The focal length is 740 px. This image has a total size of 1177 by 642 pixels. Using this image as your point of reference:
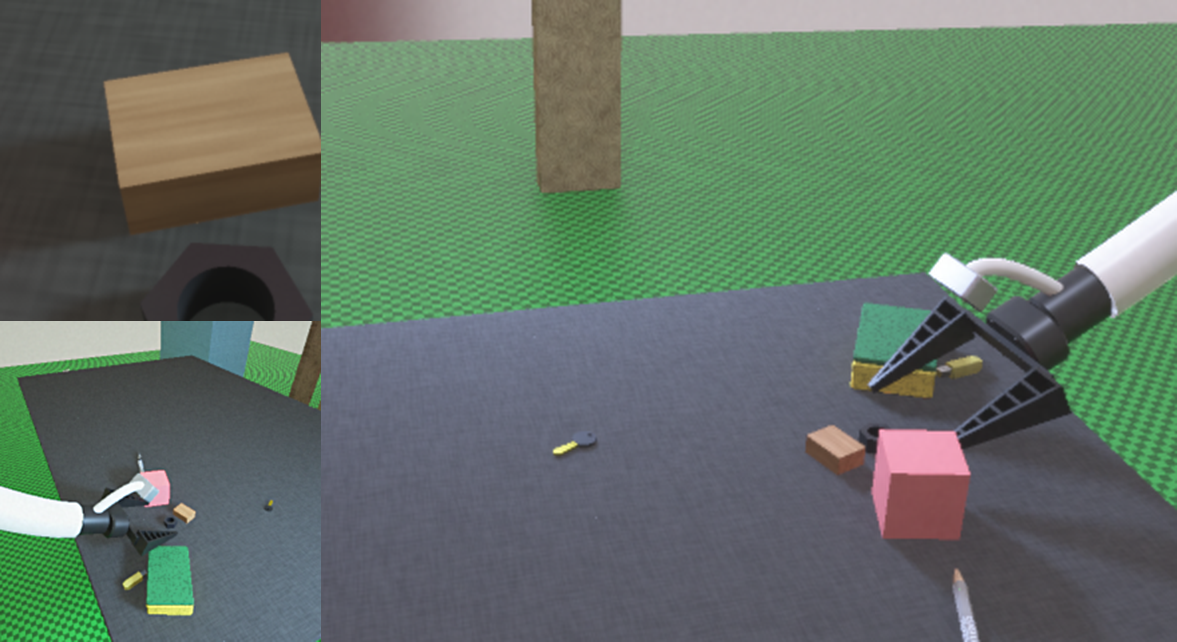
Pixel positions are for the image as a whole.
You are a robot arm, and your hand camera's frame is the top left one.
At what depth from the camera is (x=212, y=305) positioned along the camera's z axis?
140mm

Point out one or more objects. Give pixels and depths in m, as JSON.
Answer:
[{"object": "nut", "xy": [221, 284], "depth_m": 0.135}, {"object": "block", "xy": [212, 142], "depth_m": 0.144}]

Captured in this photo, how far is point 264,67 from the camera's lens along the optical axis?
0.16 meters

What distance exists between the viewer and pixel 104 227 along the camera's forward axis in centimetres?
15.4

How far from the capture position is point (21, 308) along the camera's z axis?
0.14 metres

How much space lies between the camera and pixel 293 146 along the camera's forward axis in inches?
5.58

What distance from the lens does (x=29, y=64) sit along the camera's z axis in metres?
0.19

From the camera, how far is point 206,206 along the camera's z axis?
14.8 centimetres
